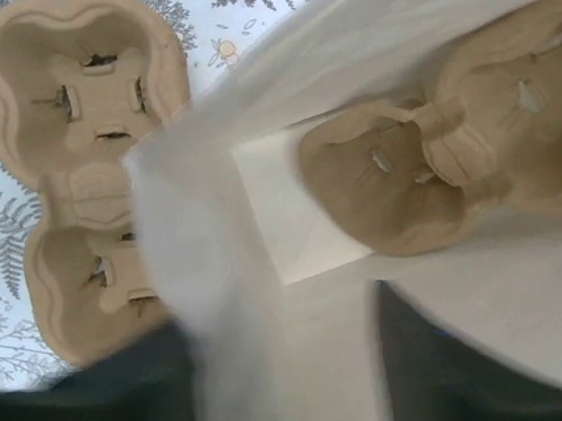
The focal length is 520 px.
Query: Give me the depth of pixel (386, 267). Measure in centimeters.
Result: 34.5 cm
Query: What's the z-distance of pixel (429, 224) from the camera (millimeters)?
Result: 320 mm
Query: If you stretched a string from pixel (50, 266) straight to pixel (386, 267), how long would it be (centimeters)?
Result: 20.8 cm
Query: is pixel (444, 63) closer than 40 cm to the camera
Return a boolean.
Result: true
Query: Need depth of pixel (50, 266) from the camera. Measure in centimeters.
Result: 30.2 cm
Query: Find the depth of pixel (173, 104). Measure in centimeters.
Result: 28.1 cm
